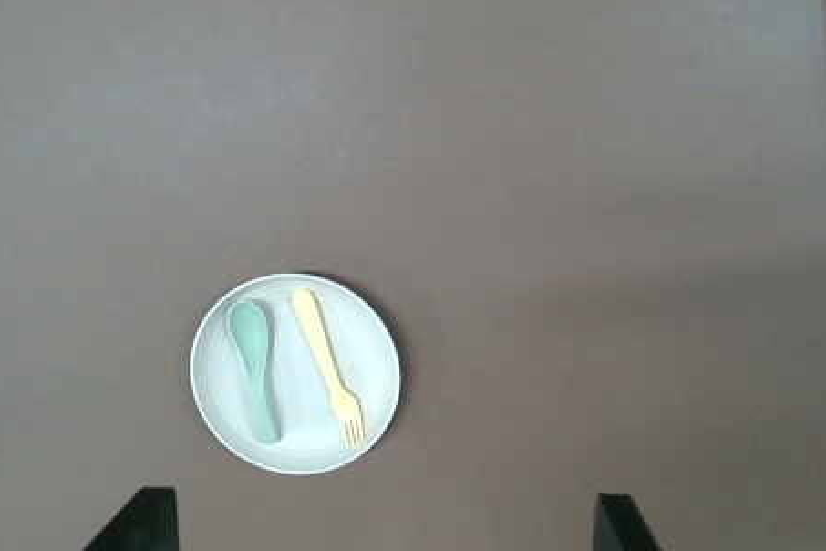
Q: Let's figure out how wide the plate is.
A: 0.201 metres
B: 0.052 metres
C: 0.102 metres
A: A
Q: Tell me the distance from the viewpoint to the plate.
A: 0.443 metres
B: 0.685 metres
C: 0.286 metres
A: B
Q: What's the distance to the spoon from the camera position?
A: 0.333 metres
B: 0.675 metres
C: 0.081 metres
D: 0.164 metres
A: B
